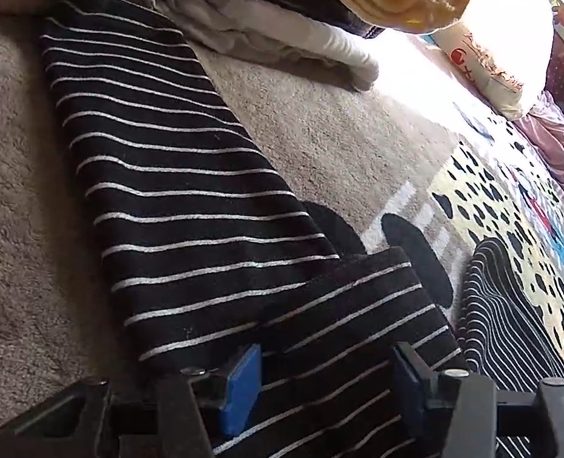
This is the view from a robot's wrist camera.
What's the distance from my viewpoint to pixel (x=465, y=211)? Tell me briefly. Its depth is about 42.4cm.
Is pixel (x=333, y=117) more distant from the camera than 40cm? (Y/N) N
How far from pixel (x=156, y=88) is pixel (x=79, y=187)? Tell me briefly. It comes to 7.3cm.
Is pixel (x=156, y=88) out past 9cm from the camera? (Y/N) Y
Determine whether pixel (x=512, y=300) is positioned at a distance of less than 60cm from the camera. (Y/N) Y
